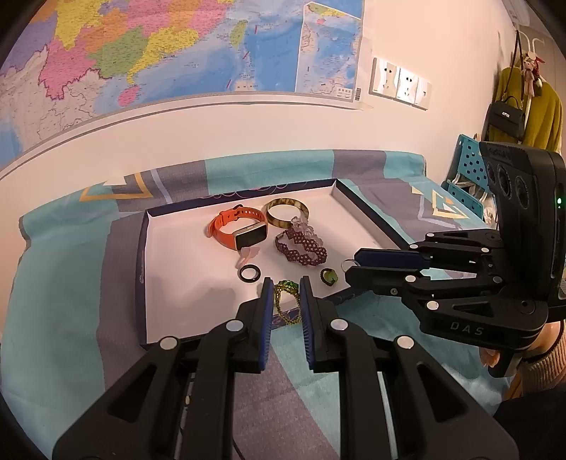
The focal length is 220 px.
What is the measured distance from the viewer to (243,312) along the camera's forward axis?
3.64 inches

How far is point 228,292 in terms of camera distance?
0.20m

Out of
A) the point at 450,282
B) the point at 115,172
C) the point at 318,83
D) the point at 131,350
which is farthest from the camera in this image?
the point at 318,83

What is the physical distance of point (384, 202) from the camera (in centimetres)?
36.7

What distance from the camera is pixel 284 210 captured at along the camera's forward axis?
0.32 meters

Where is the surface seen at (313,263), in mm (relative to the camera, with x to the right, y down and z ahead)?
(32, 39, 236)

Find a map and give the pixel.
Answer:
(142, 53)

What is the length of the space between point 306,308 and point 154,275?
0.19 metres

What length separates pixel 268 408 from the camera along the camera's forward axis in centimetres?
12.5

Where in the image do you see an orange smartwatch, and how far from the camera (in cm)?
[241, 230], 23.8 cm

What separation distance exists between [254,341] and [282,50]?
38.9 cm

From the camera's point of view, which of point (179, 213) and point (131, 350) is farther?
point (179, 213)

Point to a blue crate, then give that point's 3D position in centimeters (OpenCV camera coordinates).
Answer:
(467, 166), at (75.6, -25.5, 63.8)

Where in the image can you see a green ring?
(329, 276)

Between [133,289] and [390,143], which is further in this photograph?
[390,143]

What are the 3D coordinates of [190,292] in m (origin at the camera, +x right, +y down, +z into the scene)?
(-0.094, 0.065, 0.197)

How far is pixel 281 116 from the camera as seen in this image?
1.151 ft

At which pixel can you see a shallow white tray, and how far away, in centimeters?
(177, 280), 20.5 centimeters

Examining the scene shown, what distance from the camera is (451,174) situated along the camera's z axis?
28.70 inches

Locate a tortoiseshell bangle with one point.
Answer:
(287, 211)

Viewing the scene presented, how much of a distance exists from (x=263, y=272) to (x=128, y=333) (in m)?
0.16

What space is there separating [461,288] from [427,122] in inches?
25.10

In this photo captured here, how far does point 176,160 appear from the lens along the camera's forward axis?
12.55 inches
